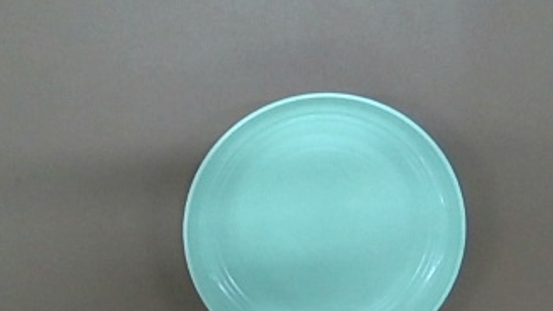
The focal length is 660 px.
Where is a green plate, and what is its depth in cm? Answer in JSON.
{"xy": [327, 227], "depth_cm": 47.8}
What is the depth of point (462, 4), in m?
0.452
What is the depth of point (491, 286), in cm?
49.4
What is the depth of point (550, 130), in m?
0.472
